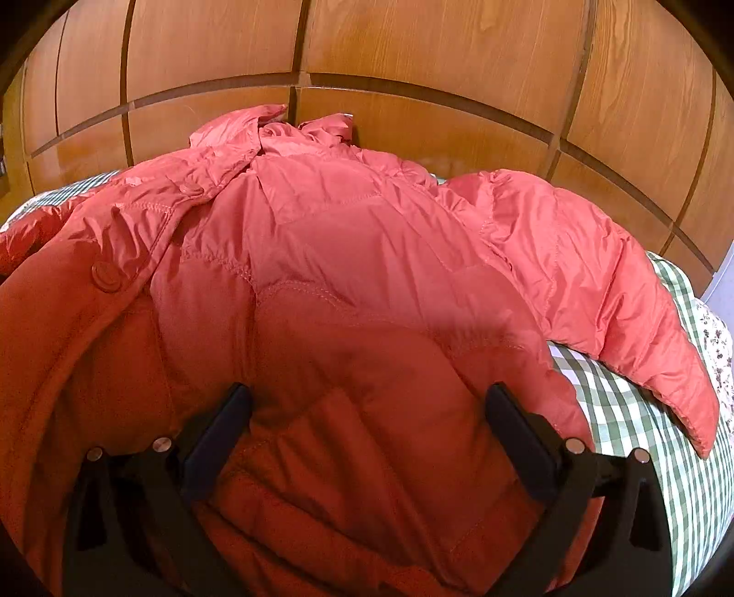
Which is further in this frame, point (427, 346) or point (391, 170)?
point (391, 170)

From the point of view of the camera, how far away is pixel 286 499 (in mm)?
86

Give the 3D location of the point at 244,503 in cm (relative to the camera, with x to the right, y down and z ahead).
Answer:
(-4.5, 7.1, 8.1)

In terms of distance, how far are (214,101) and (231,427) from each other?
0.531 m

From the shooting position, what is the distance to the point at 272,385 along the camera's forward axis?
0.385 feet

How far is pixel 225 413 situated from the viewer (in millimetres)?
86

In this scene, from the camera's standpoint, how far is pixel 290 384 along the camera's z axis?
11.7cm

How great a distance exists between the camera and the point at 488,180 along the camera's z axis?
8.94 inches

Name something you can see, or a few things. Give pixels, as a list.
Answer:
- checked cloth (642, 413)
- jacket (349, 239)

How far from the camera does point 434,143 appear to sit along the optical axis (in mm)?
389

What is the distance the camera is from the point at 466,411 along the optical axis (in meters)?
0.107

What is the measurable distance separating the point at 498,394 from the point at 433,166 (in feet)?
1.390

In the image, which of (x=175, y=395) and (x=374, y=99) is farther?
(x=374, y=99)

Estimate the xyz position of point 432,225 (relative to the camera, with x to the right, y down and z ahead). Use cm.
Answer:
(4.7, -6.2, 19.3)

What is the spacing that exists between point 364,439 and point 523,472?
0.060 metres

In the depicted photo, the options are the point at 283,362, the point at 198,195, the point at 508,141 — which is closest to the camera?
the point at 283,362

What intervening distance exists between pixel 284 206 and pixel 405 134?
30.7cm

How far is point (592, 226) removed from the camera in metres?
0.195
